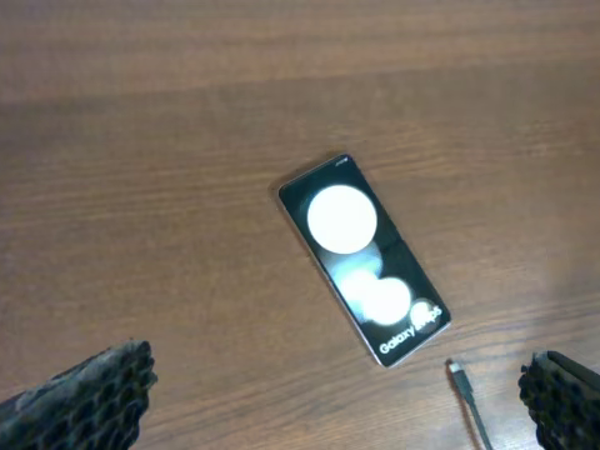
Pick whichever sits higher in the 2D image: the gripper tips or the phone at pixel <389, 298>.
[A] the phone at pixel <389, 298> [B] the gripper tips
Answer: A
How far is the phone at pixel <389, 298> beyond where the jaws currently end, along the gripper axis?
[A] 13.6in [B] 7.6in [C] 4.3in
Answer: B
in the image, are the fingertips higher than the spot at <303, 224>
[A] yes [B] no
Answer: B
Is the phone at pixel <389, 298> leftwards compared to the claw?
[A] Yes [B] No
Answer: B
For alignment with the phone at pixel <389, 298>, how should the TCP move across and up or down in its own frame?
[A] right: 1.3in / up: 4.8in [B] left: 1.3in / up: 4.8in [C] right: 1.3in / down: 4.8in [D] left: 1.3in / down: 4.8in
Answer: C
